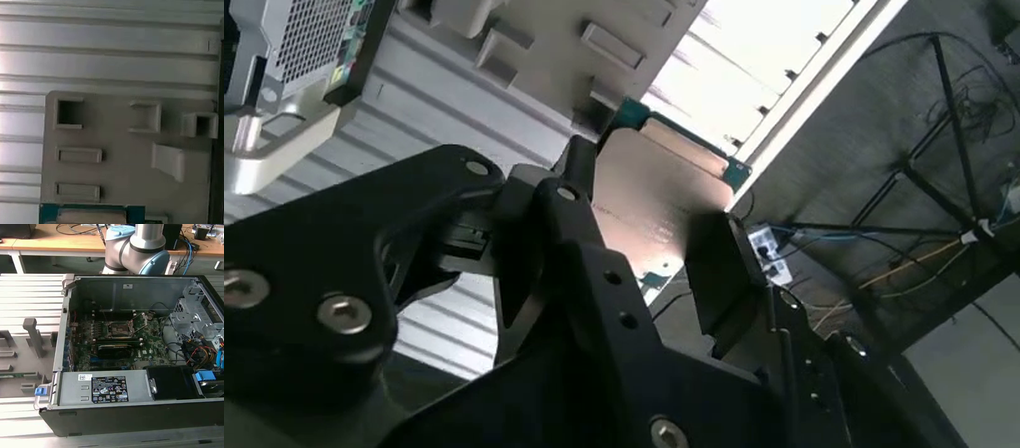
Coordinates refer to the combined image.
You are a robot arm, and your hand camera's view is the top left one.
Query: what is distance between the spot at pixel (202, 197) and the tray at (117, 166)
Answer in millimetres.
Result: 117
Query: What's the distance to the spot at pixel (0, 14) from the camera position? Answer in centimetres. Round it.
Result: 47
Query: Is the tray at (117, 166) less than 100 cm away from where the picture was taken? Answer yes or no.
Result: yes
